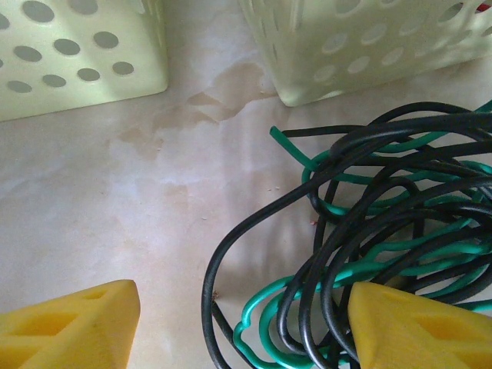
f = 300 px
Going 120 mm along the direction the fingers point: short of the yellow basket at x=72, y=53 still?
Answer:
No.
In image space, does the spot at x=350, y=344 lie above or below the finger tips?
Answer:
Below.
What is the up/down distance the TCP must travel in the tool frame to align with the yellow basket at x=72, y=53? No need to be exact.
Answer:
68 mm up.
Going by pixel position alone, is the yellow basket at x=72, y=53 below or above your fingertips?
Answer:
Above.
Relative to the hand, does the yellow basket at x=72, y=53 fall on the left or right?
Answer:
Left.
